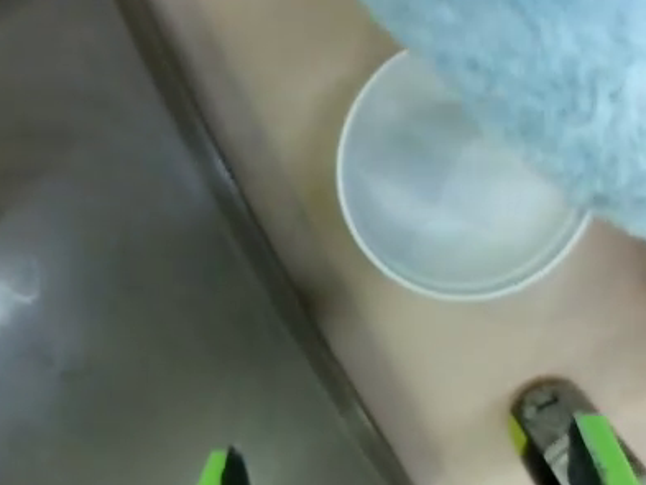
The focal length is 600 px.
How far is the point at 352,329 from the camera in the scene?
30.4cm

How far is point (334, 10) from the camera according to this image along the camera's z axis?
26.0 centimetres

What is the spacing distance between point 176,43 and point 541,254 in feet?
0.658

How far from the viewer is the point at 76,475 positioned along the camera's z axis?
0.312m

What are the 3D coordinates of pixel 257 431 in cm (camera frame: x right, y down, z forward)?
(-3.7, 10.3, 31.4)

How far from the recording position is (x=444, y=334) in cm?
31.4

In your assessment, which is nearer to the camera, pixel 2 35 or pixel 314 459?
pixel 2 35

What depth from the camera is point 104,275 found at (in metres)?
0.278

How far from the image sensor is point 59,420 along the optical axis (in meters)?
0.300

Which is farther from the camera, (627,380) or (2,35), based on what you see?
(627,380)

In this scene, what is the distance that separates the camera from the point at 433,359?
0.317m

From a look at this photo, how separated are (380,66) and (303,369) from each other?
156 millimetres

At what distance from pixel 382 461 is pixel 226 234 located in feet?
0.515

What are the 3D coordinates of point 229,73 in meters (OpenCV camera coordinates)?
(-0.043, -0.076, 0.261)

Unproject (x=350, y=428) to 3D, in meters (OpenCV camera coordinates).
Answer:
(0.014, 0.103, 0.319)

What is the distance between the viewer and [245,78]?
263 millimetres

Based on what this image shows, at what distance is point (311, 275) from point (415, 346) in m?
0.071

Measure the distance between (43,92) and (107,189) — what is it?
0.055 metres

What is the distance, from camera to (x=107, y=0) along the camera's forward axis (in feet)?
0.784

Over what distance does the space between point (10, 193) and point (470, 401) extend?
27.0 centimetres
